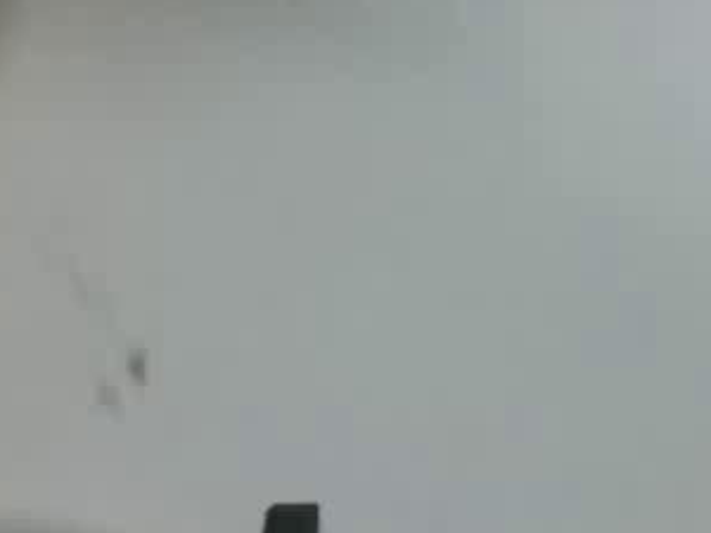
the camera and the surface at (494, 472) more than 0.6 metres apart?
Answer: no
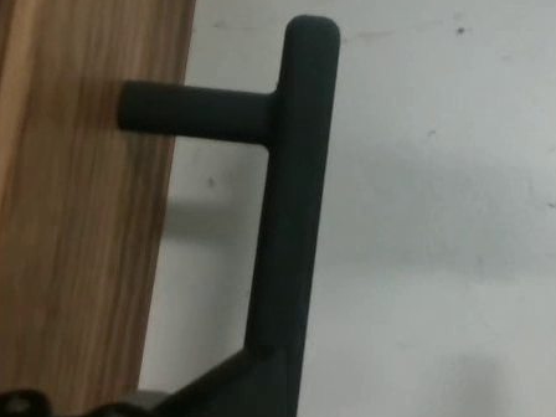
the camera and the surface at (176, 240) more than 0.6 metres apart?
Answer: no
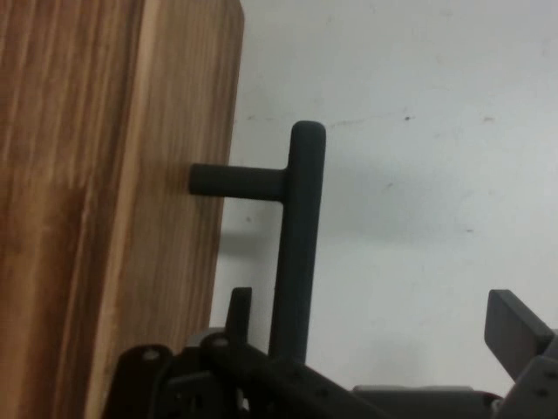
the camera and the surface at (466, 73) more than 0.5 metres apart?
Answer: no
